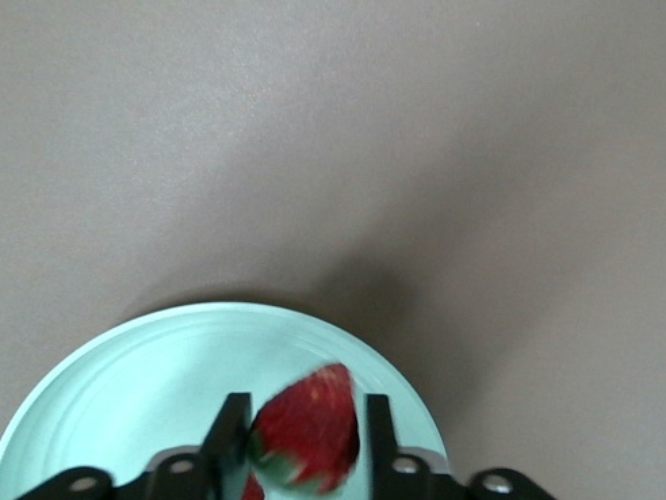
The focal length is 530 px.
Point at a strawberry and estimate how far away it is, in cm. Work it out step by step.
Pixel: (305, 427)
Endpoints: (299, 379), (308, 494)
Size in the image = sqrt((308 - 299)^2 + (494 - 379)^2) = 115 px
Physical size: about 3.0 cm
Distance from the camera = focal length * physical size / size in the image = 530 * 3.0 / 115 = 13.8 cm
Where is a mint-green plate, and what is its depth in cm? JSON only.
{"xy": [118, 397], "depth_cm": 23.2}
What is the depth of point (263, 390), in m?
0.240
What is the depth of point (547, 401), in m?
0.261
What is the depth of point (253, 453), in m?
0.141
